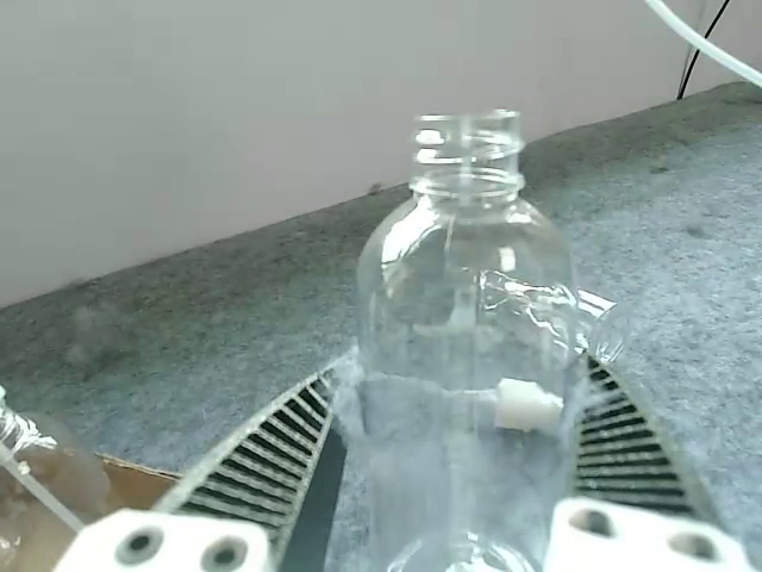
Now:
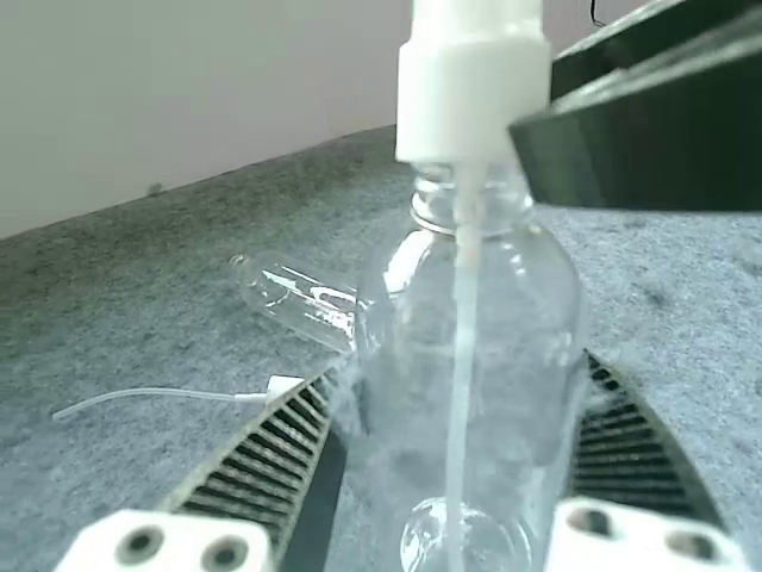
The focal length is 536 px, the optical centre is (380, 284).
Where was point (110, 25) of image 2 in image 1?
[350, 35]
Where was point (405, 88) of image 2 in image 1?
moved
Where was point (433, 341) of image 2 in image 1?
moved
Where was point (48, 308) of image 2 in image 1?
[290, 294]
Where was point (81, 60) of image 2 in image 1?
[324, 69]
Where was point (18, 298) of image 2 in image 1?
[266, 283]
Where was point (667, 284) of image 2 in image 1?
out of view
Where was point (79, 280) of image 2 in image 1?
[314, 270]
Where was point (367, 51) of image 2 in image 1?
[592, 42]
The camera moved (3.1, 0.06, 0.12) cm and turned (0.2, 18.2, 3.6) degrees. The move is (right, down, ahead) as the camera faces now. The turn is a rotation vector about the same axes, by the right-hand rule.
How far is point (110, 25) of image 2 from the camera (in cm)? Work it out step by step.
Same point in image 1: (350, 35)
Lens distortion: small
With the camera's turn undone = (350, 35) rotated by (-0.2, -18.2, -3.6) degrees = (153, 26)
Disparity in x = 153 − 110 = 43 px
Pixels from centre = 153 − 380 = -227 px
Depth = (focal length × move right − pixels from centre × move ahead) / disparity = (536 × 3.1 − (-227) × 0.12) / 43 = (1661.6 − (-27.24)) / 43 = 1688.84 / 43 = 39.3 cm
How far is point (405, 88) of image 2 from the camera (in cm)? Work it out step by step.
Same point in image 1: it moved, so can't triangulate
Depth ≈ 7.8 cm
